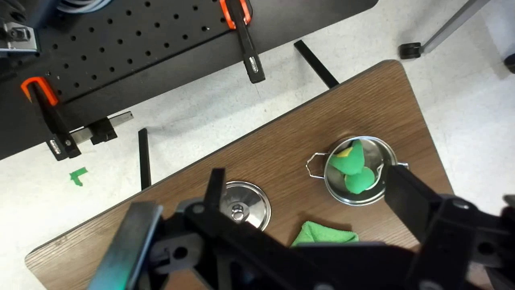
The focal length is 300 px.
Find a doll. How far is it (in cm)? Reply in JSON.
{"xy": [349, 162], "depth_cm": 40.7}
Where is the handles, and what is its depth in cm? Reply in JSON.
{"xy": [307, 164], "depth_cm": 43.4}
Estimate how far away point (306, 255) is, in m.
0.082
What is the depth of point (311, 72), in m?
1.105
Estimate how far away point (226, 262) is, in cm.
9.6
